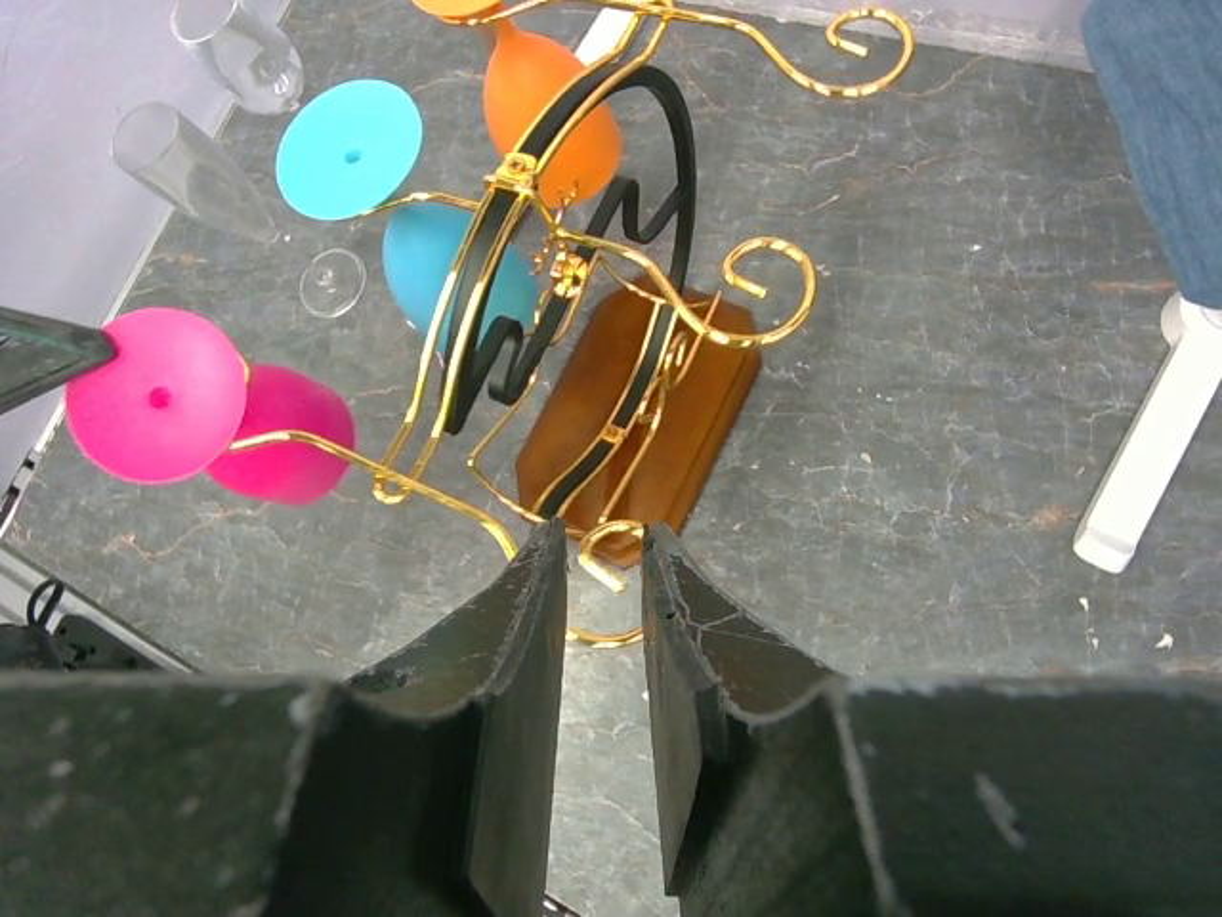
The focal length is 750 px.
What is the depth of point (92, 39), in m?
0.70
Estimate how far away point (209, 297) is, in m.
0.71
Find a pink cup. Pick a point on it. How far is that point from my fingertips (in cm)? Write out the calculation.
Where the fingertips would meet: at (601, 545), depth: about 14.9 cm
Pink cup: at (155, 411), depth: about 31.5 cm
Forward = object depth - fingertip depth = 31.5 - 14.9 = 16.6 cm
Right of the fingertips: about -19.2 cm
Down from the fingertips: about -3.8 cm
Distance = sqrt(forward^2 + right^2 + down^2) = sqrt(16.6^2 + (-19.2)^2 + (-3.8)^2) = 25.7 cm
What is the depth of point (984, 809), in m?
0.03
